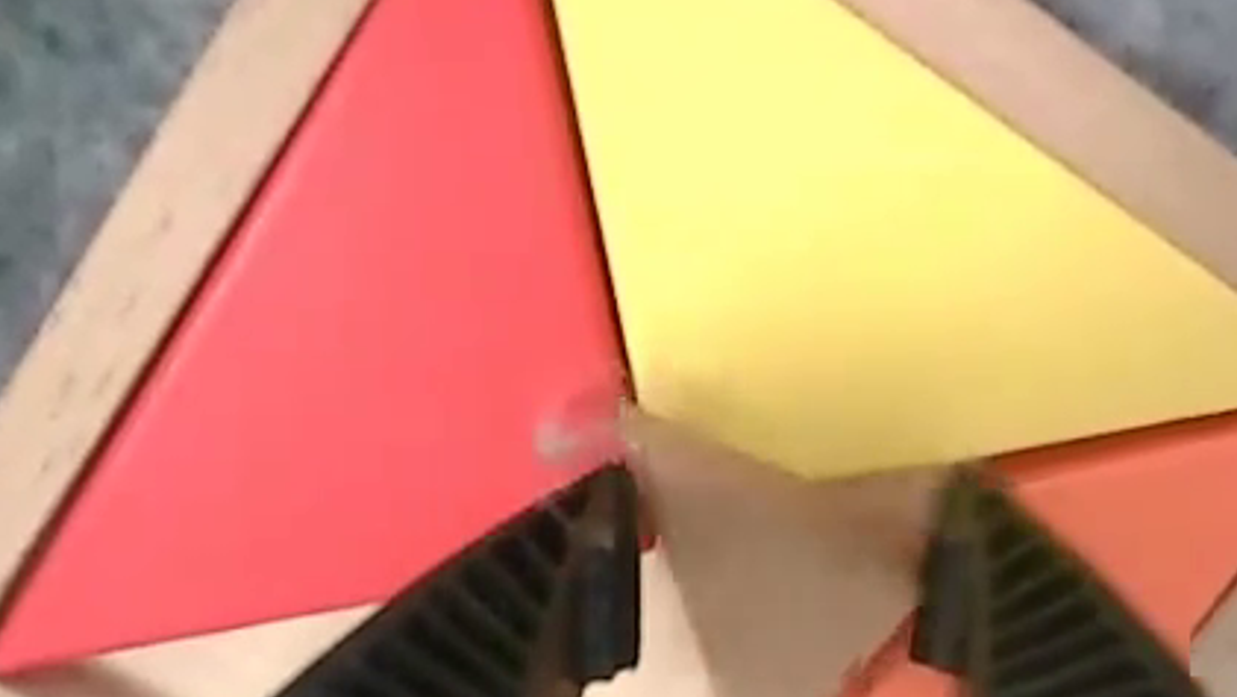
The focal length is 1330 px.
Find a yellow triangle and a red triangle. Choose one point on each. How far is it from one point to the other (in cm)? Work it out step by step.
Yellow triangle: pixel (868, 283), depth ≈ 12.8 cm
Red triangle: pixel (345, 401), depth ≈ 13.1 cm
Offset across the image ≈ 5.2 cm
Depth offset = 13.1 - 12.8 = 0.3 cm
Straight-line distance = sqrt(offset across the image^2 + depth offset^2) = sqrt(5.2^2 + 0.3^2) = 5.2 cm
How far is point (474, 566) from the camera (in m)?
0.108
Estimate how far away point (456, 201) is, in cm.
12.6
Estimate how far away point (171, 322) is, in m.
0.130
